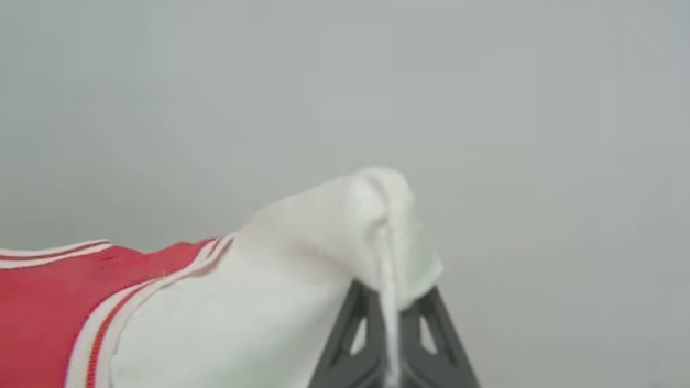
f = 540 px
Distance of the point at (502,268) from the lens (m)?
about 0.477 m
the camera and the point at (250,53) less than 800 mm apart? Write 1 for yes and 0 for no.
1
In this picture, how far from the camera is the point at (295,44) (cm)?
about 46.3 cm
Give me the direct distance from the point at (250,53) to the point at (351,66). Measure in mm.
about 88 mm
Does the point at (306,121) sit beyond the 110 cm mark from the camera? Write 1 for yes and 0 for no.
0
